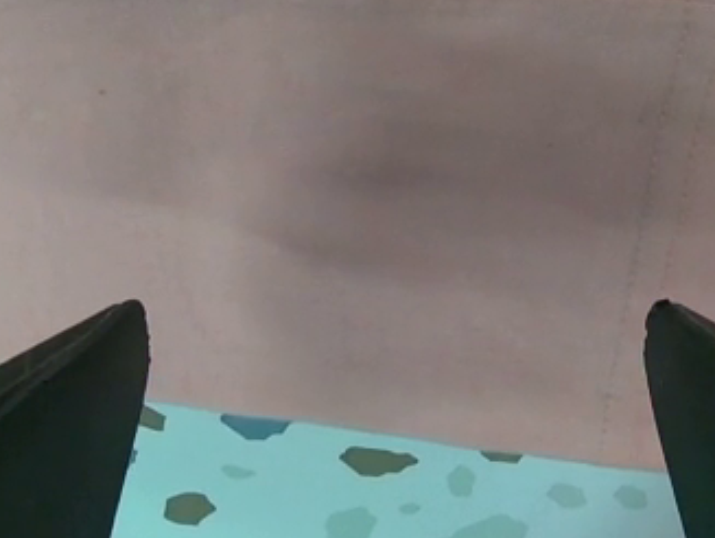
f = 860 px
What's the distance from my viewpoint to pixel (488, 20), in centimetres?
15 cm.
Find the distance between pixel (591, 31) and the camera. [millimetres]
150 mm.
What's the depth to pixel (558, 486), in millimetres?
221 mm.
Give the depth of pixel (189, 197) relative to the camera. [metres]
0.18 m.
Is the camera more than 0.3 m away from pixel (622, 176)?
No.
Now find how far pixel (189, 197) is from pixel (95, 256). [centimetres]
3 cm.
